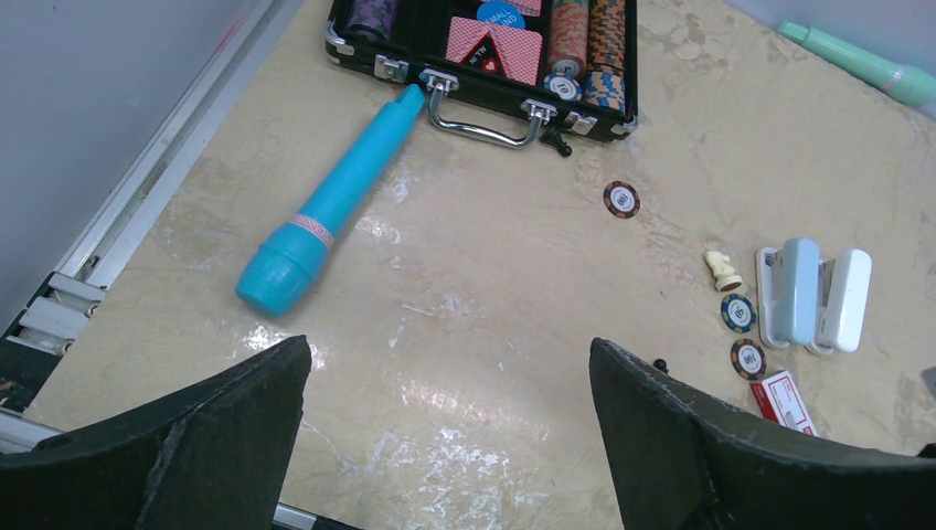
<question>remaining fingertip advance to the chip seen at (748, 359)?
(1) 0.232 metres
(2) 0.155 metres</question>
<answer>2</answer>
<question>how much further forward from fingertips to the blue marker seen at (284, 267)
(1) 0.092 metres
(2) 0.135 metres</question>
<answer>2</answer>
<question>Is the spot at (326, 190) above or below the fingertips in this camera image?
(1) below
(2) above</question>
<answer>2</answer>
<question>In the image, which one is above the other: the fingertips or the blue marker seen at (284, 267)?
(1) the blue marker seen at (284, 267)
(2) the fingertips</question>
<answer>1</answer>
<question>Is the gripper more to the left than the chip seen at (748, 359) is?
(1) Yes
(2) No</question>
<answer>1</answer>
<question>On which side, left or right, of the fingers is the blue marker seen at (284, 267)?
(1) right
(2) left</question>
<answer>2</answer>
